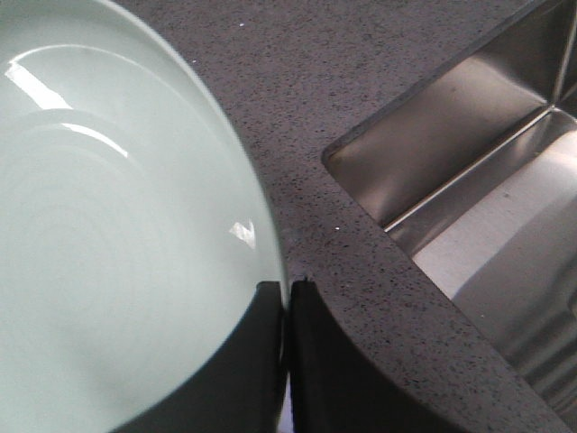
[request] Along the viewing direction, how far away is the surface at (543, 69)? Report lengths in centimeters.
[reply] I'd estimate 52.2 centimeters.
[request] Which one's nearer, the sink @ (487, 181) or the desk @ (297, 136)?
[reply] The desk is closest.
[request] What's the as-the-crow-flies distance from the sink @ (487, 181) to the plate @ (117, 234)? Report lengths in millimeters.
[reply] It's about 513 millimeters.
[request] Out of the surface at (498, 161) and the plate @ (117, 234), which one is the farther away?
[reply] The surface at (498, 161) is further.
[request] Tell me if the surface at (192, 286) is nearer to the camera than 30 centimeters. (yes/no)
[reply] Yes.
